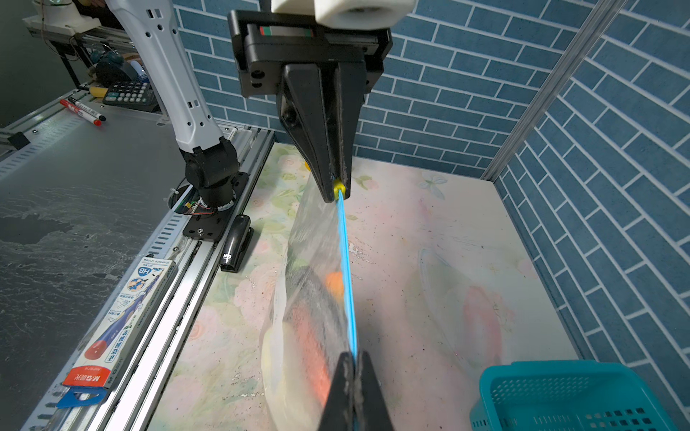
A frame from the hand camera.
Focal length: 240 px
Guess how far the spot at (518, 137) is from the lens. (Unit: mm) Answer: 721 mm
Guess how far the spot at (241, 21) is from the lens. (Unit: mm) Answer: 124 mm
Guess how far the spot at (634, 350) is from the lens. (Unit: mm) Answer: 414 mm
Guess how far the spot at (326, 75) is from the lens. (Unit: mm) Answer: 155 mm
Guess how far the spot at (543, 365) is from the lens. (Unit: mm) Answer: 342 mm
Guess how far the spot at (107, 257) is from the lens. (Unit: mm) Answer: 432 mm
